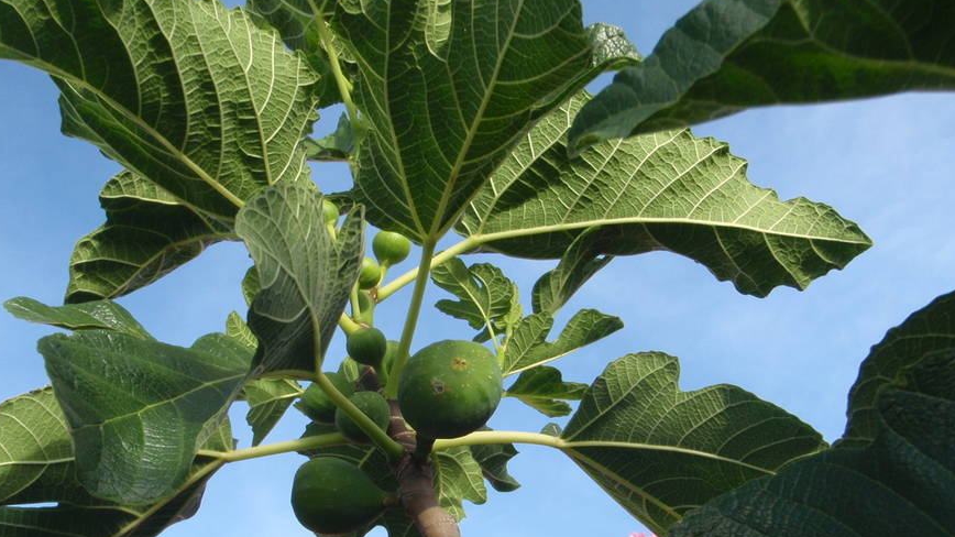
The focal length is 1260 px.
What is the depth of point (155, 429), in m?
0.453
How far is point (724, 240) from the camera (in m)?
0.570
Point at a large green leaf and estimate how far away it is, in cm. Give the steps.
Location: (654, 207)
Edge pixels: (487, 183), (869, 241)
Span in pixels = √((869 − 487)² + (241 − 183)²) = 386 px
True span ≈ 17.5 cm
Depth = focal length × true span ÷ span in pixels = 1260 × 17.5 ÷ 386 = 57.1 cm
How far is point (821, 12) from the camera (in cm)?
29.2
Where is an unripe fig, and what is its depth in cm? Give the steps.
Location: (450, 388)
Edge pixels: (405, 419), (494, 358)
Span in pixels = √((494 − 405)² + (419 − 358)²) = 108 px
True span ≈ 4.5 cm
Depth = focal length × true span ÷ span in pixels = 1260 × 4.5 ÷ 108 = 52.5 cm
